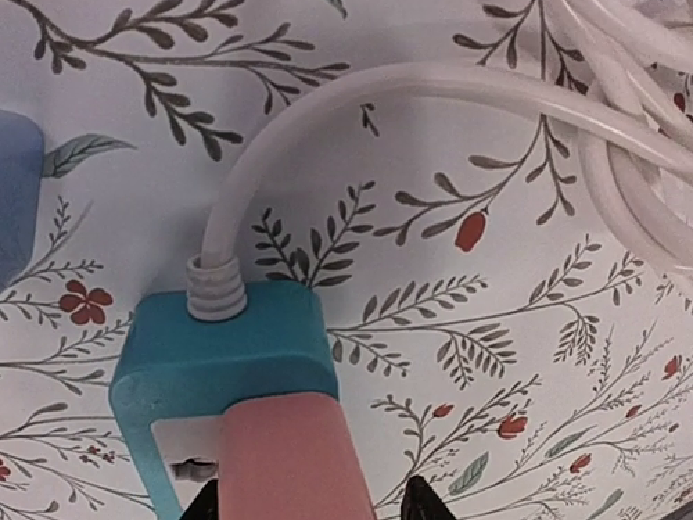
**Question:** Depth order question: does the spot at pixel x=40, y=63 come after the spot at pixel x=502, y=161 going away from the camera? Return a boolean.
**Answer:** false

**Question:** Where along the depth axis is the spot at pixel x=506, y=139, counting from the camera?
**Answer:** 0.113 m

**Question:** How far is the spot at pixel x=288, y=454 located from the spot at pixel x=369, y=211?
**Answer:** 0.061 m

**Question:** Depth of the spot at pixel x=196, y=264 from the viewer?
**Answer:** 0.102 m

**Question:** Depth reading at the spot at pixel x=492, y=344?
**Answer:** 0.138 m

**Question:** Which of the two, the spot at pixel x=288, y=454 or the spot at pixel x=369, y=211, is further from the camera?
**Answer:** the spot at pixel x=369, y=211

